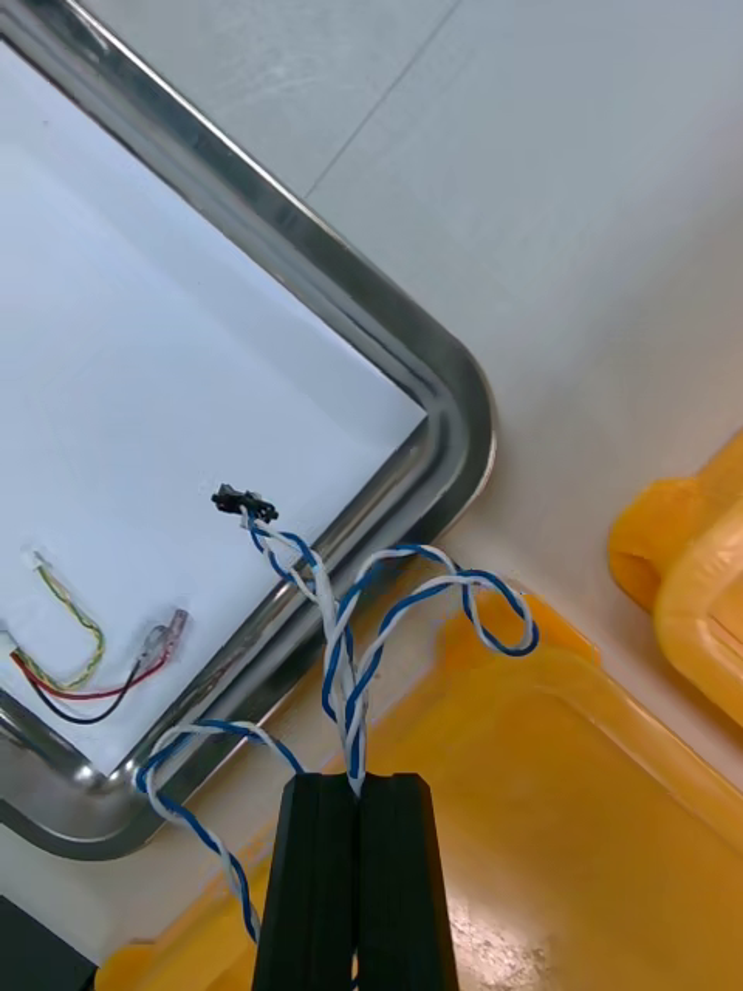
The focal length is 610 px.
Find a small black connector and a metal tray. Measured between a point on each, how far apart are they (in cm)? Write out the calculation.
Small black connector: pixel (225, 500), depth ≈ 23.8 cm
Metal tray: pixel (45, 790), depth ≈ 25.4 cm
Gap in the image plane ≈ 14.6 cm
Depth gap = 25.4 - 23.8 = 1.6 cm
Straight-line distance = √(gap in the image plane² + depth gap²) = √(14.6² + 1.6²) = 14.7 cm
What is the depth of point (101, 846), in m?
0.24
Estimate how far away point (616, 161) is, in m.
0.21
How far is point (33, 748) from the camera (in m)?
0.26
